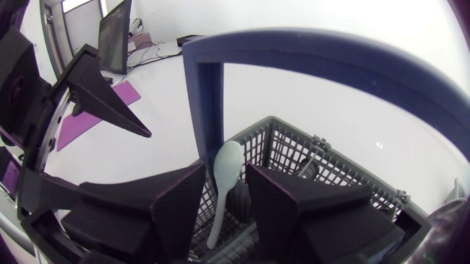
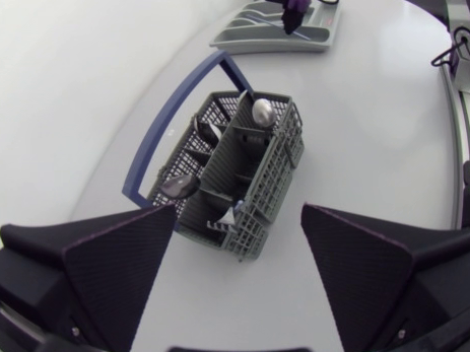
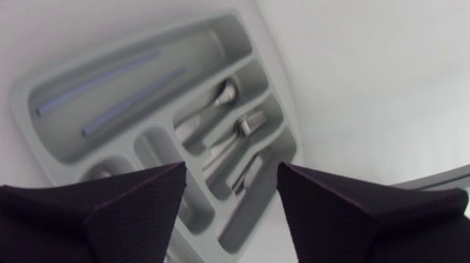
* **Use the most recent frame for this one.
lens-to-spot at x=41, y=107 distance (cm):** 17.3
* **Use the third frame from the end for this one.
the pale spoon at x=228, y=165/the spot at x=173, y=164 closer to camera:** pale spoon at x=228, y=165
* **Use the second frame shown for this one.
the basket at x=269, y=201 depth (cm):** 30.5
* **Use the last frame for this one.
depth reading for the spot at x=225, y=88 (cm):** 38.8
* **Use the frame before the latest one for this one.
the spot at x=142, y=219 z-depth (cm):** 7.5
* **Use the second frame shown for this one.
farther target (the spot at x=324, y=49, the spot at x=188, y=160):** spot at x=324, y=49
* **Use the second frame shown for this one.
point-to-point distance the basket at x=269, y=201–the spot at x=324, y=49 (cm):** 40.7
